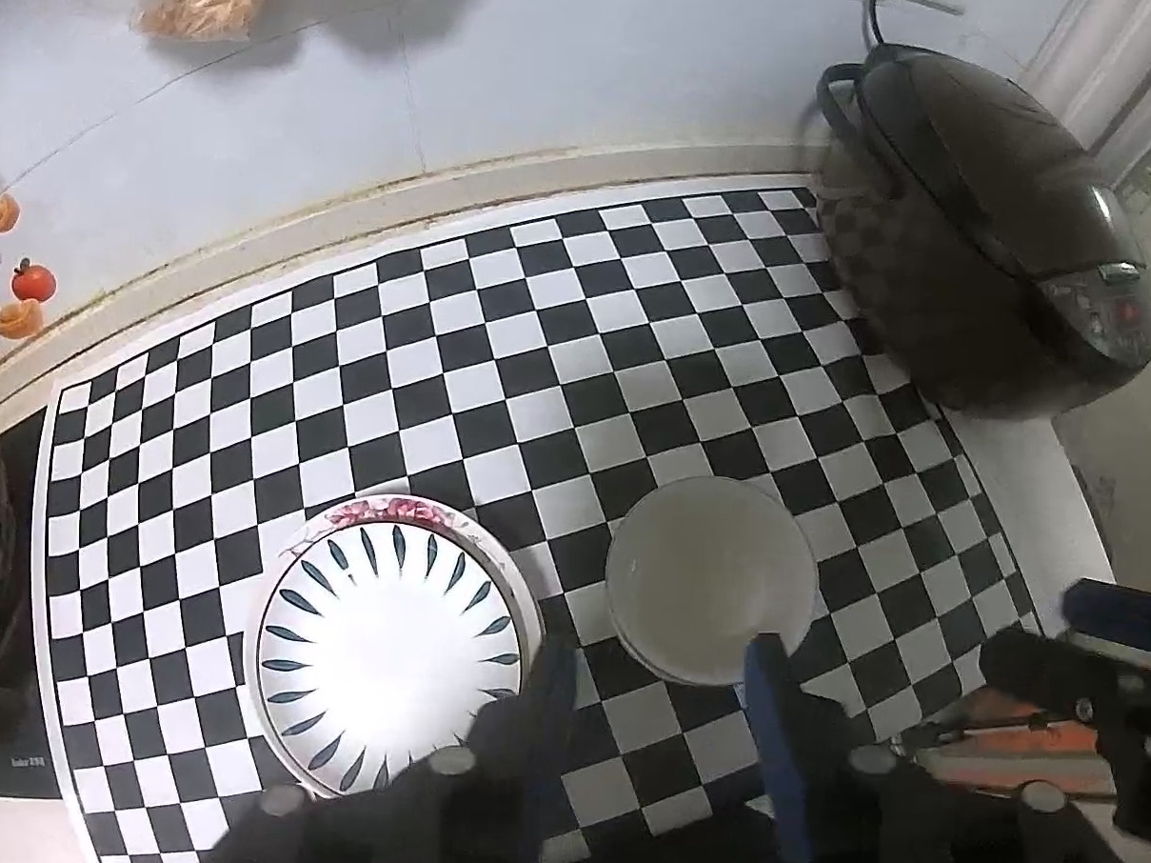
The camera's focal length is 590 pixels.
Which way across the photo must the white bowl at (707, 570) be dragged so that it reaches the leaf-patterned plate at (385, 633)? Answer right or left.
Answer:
left
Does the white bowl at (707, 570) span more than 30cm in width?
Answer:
no
